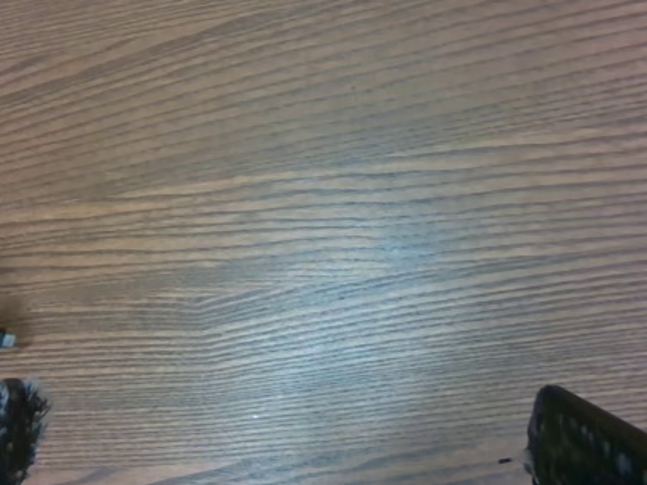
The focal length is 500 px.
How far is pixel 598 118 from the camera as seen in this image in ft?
0.977

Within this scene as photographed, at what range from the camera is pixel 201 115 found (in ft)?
1.061

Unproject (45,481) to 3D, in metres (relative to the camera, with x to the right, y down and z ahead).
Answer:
(-0.159, 0.136, 0.275)

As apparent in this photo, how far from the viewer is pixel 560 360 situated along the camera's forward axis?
0.267 m

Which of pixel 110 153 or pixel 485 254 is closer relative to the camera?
pixel 485 254

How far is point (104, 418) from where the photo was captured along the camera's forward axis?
0.281m

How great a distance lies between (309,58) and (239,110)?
0.192 ft

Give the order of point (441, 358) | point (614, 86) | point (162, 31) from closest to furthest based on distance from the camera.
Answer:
point (441, 358) < point (614, 86) < point (162, 31)

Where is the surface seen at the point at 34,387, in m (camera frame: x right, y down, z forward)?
(-0.174, 0.088, 0.288)

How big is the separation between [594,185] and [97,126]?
31.5 cm

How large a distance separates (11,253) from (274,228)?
17.6 cm

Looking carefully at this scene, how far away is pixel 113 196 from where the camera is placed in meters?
0.315

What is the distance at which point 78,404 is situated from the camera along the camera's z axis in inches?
11.18

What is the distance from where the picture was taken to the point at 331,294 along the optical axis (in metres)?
0.287

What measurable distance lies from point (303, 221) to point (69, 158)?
0.554 feet

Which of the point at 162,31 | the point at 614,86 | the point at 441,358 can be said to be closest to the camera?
the point at 441,358

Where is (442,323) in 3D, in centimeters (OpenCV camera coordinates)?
(6.4, 4.4, 27.7)

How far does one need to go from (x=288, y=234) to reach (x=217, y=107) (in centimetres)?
10.1

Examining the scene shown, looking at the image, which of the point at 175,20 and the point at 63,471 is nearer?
the point at 63,471

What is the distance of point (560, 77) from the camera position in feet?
1.006

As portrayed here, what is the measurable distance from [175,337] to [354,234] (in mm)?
121

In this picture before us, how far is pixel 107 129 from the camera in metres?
0.328
